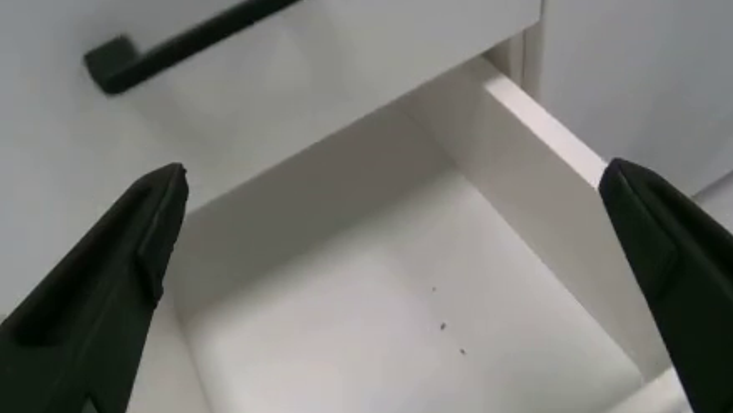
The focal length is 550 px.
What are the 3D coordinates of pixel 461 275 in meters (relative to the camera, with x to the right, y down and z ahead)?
(0.077, 0.057, 0.450)

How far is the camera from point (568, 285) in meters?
0.419

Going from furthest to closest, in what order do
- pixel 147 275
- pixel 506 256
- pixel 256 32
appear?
pixel 506 256 → pixel 256 32 → pixel 147 275

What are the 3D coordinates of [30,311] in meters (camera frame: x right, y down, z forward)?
(-0.051, 0.016, 0.083)

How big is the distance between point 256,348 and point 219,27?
29.2 cm

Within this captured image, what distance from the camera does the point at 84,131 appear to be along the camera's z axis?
0.247 meters

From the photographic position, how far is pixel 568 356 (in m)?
0.399

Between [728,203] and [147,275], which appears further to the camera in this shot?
[728,203]

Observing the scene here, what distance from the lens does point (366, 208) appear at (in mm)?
504

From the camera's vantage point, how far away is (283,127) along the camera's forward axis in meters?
0.301

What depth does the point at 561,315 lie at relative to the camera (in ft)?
1.365

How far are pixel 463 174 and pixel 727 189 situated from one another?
1.743 feet

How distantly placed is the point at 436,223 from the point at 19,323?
414 mm

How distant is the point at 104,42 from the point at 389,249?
0.299 metres

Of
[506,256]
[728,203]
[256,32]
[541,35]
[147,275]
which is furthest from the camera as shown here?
[728,203]

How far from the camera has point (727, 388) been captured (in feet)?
0.302

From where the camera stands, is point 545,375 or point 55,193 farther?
point 545,375

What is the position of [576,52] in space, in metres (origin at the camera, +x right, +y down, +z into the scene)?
(0.144, -0.105, 0.382)

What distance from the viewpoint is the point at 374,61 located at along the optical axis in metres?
0.302

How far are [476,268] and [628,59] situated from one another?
0.196m

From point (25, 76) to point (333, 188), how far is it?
1.056ft

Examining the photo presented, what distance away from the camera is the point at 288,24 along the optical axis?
263mm

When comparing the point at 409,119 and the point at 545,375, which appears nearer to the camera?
the point at 545,375
